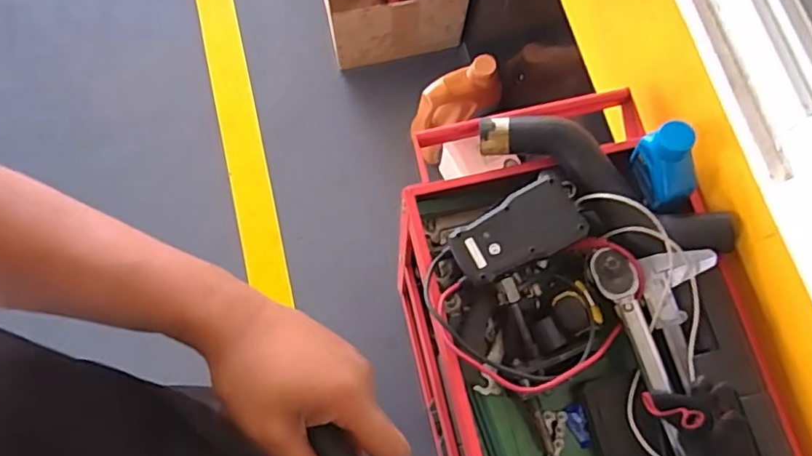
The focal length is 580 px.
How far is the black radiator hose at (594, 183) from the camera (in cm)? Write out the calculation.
Opposite edges: (491, 118), (720, 253)
Actual size ≈ 31.0 cm
Size in pixels = sqrt((720 - 491)^2 + (253 - 118)^2) = 266 px
Distance from the camera = focal length * actual size / size in pixels = 580 * 31.0 / 266 = 67.6 cm
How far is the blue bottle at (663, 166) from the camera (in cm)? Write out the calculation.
Opposite edges: (663, 123), (663, 212)
Actual size ≈ 10.3 cm
Size in pixels = 212 - 123 = 89 px
Distance from the camera = focal length * actual size / size in pixels = 580 * 10.3 / 89 = 67.1 cm
